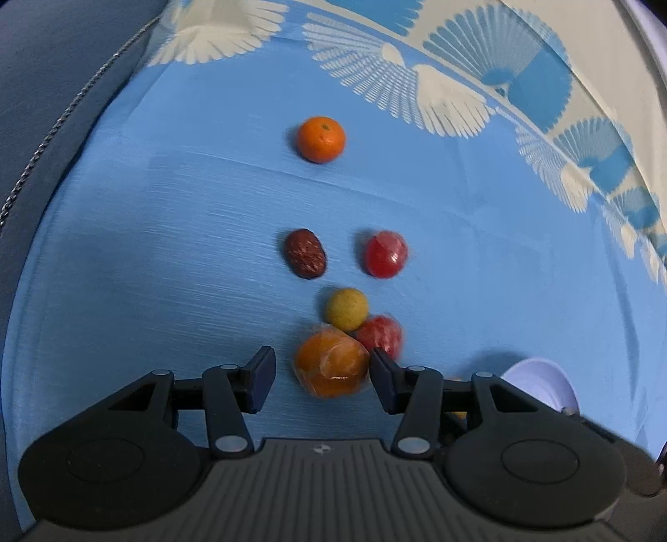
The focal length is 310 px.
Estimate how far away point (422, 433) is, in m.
0.064
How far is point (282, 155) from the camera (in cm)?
22.8
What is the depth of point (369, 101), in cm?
28.5
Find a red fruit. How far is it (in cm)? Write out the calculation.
Location: (387, 247)
Edge pixels: (386, 231), (386, 278)
Span in the image = 278 - 231 = 47 px
True span ~ 3.2 cm
Distance from the camera = focal length * true span / span in the image = 310 * 3.2 / 47 = 21.1 cm
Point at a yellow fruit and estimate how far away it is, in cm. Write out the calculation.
Location: (348, 305)
Edge pixels: (330, 299), (365, 319)
Span in the image = sqrt((365 - 330)**2 + (319 - 299)**2) = 40 px
True span ~ 2.5 cm
Distance from the camera = focal length * true span / span in the image = 310 * 2.5 / 40 = 19.4 cm
